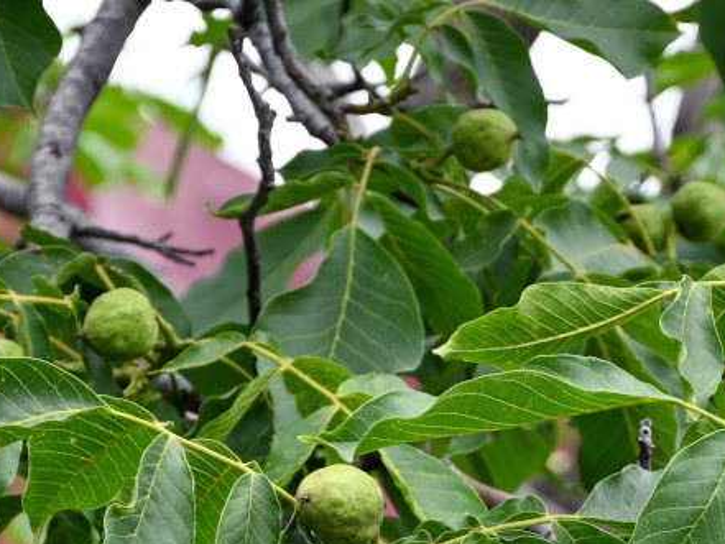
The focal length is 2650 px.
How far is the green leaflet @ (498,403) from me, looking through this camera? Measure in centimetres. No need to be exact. Roughly 100 cm.
